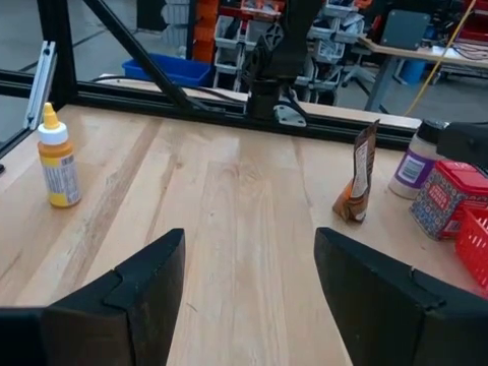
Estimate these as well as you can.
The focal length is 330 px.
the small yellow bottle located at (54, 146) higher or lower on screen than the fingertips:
higher
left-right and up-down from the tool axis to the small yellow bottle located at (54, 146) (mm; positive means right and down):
(-178, 25)
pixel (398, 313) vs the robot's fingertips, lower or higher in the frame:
lower
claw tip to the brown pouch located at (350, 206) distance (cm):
33.0
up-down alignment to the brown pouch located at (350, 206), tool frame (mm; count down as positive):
110
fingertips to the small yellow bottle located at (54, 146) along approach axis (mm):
231
